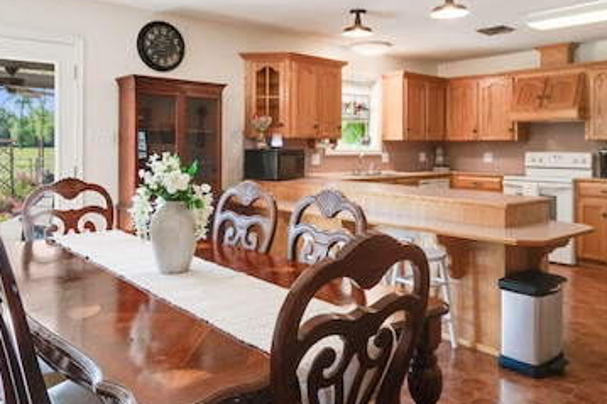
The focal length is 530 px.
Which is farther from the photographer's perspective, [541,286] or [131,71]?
[131,71]

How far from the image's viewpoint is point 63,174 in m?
4.08

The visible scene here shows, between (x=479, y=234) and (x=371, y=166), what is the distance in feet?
10.9

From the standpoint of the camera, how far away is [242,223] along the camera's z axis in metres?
2.81

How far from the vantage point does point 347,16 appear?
4555mm

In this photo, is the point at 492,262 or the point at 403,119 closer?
the point at 492,262

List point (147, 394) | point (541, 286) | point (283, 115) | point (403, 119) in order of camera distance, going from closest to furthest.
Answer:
point (147, 394), point (541, 286), point (283, 115), point (403, 119)

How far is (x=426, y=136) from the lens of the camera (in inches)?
259

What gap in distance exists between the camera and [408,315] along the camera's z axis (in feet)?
4.31

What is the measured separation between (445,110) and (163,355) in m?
6.06

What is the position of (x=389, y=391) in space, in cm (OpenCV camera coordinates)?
(22, 47, 138)

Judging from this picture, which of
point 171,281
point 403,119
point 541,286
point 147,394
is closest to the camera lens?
point 147,394

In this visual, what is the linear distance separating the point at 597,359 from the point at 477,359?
27.5 inches

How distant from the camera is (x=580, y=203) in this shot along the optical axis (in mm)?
5486

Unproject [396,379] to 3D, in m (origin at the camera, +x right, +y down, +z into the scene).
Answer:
(0.23, 0.44, 1.37)

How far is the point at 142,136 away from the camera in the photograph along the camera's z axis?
424 centimetres

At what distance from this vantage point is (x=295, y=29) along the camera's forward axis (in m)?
5.18

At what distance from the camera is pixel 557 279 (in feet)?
10.2

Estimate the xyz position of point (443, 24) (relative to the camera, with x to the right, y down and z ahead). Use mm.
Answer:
(1331, -1687, 4842)

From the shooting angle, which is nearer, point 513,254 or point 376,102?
point 513,254

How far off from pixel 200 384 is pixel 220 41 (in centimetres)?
421

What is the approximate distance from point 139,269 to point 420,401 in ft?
3.91

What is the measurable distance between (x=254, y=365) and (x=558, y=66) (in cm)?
556
